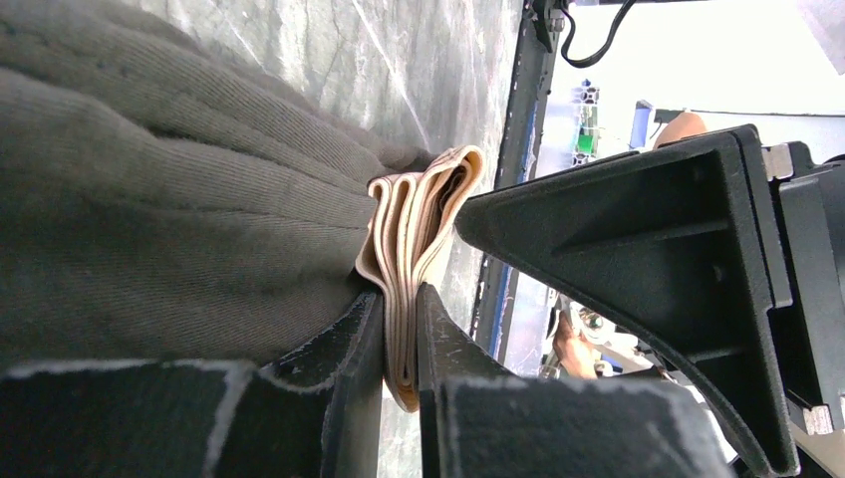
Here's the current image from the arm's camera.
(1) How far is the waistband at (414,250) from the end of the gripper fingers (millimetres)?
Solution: 24
